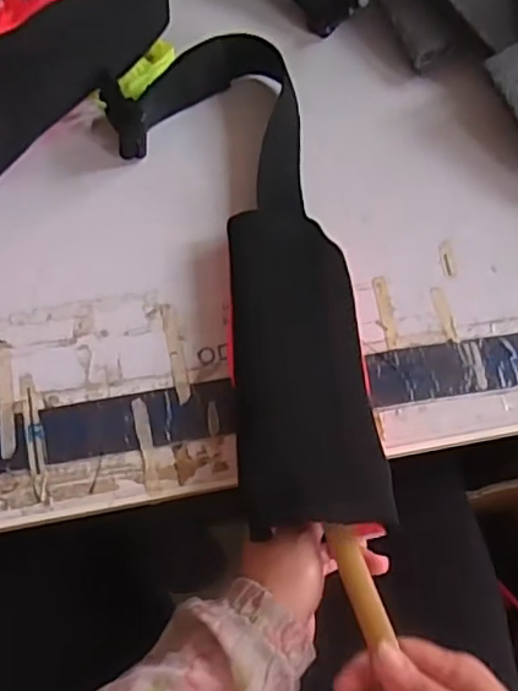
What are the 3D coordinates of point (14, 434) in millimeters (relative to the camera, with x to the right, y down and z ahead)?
(-162, 59, 447)

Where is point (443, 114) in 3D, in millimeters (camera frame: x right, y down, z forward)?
(143, -177, 559)

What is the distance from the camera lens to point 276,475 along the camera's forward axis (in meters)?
0.42

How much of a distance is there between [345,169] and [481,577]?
33.3cm

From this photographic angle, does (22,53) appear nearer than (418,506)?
Yes

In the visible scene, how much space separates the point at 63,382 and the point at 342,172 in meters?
0.26

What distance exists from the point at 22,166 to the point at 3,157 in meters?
0.04

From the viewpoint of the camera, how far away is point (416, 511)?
55.3 centimetres

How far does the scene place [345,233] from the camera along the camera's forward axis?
0.52m

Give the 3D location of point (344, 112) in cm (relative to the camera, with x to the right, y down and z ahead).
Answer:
(6.6, -17.9, 55.8)

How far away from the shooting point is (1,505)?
1.411 feet

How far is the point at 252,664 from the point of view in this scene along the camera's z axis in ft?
1.16

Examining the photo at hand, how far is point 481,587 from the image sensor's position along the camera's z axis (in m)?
0.53

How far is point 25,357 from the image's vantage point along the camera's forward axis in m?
0.47

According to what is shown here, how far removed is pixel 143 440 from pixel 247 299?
11.7 cm

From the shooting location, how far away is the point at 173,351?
47.6 cm

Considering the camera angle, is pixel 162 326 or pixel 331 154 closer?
pixel 162 326

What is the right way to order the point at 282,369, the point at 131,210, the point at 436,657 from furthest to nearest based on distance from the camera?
1. the point at 131,210
2. the point at 282,369
3. the point at 436,657

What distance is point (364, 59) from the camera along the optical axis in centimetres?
57.0

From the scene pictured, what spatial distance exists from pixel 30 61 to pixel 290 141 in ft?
0.62

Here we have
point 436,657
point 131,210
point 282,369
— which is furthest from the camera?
point 131,210

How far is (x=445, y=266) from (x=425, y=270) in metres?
0.02

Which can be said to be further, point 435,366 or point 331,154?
point 331,154
